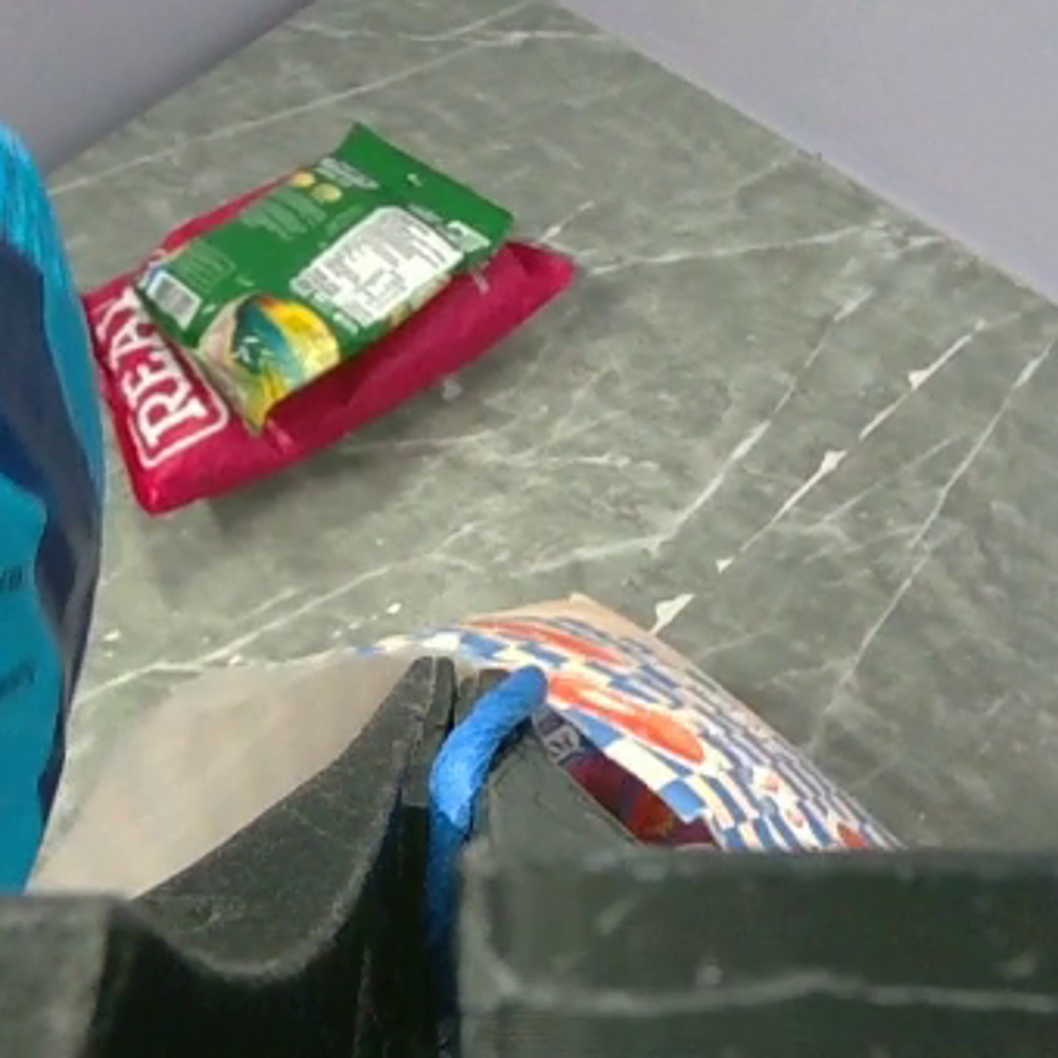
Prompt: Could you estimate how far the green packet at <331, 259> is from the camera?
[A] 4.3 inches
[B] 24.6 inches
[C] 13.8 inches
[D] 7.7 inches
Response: B

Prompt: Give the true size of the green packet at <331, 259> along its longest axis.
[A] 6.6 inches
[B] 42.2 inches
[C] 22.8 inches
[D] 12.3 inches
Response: A

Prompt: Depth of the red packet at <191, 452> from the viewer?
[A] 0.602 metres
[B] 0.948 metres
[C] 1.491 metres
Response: A

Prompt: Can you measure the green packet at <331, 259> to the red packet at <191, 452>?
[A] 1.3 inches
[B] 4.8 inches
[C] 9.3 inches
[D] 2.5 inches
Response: B

